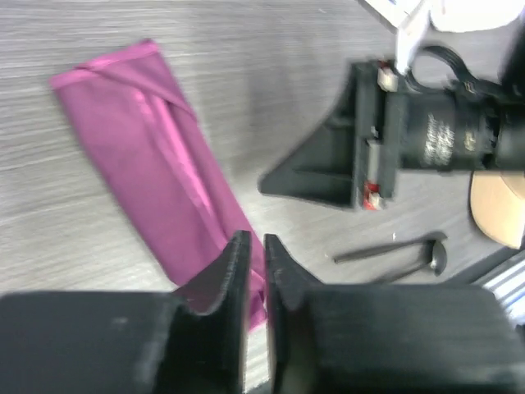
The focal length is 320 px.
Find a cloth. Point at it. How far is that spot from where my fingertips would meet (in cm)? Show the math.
Where the fingertips would meet: pixel (256, 238), depth ≈ 14.9 cm
Cloth: pixel (132, 118), depth ≈ 25.0 cm
Forward = object depth - fingertip depth = 25.0 - 14.9 = 10.1 cm
Right of the fingertips ≈ -9.9 cm
Down from the fingertips ≈ -8.1 cm
Total distance = √(forward² + right² + down²) = √(10.1² + (-9.9)² + (-8.1)²) = 16.3 cm
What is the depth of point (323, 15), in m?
0.347
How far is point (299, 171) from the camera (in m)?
0.247
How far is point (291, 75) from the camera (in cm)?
33.2
